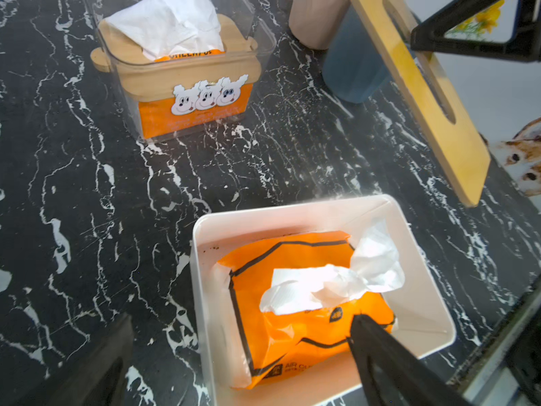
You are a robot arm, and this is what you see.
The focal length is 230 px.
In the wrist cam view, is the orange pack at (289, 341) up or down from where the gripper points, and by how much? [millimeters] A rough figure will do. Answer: 64 down
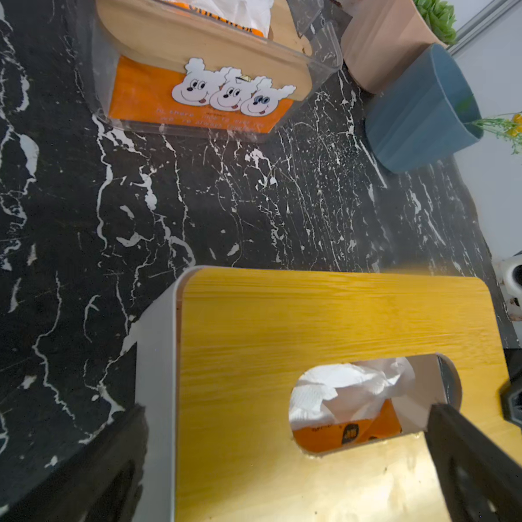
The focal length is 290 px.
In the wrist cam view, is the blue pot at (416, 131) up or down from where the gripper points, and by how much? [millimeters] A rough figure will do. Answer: 51 up
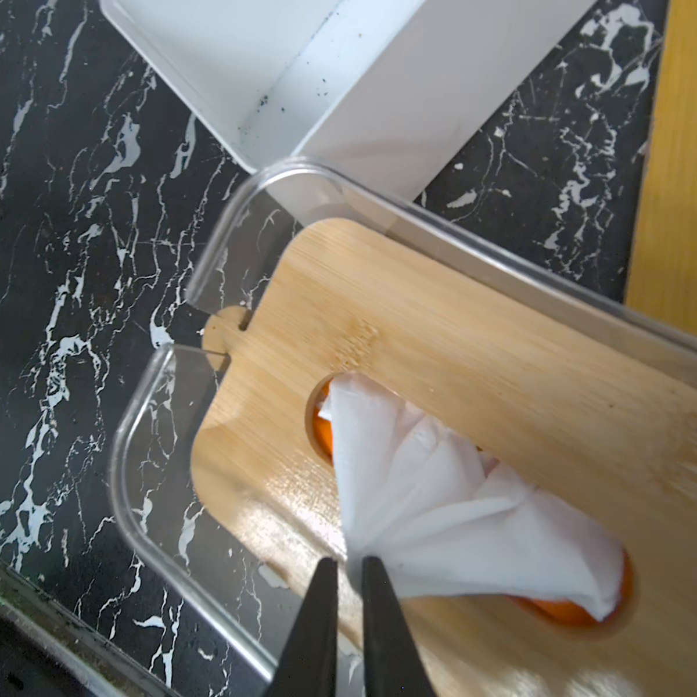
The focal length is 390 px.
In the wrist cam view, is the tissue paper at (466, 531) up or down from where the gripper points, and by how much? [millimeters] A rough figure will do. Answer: 3 up
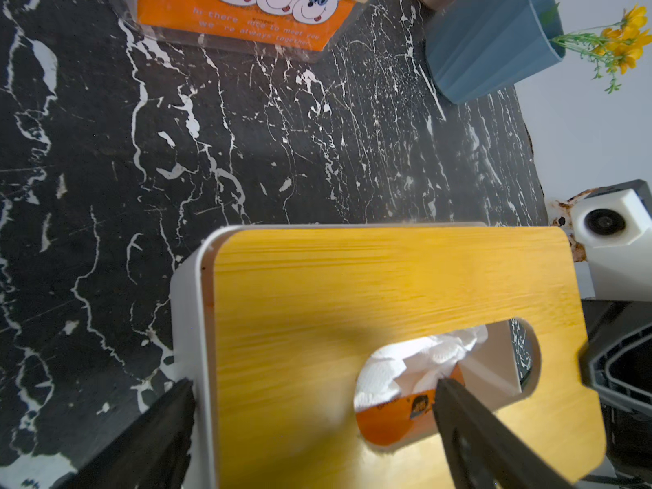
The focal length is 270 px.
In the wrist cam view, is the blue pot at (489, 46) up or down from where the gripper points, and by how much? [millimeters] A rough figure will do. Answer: 131 up
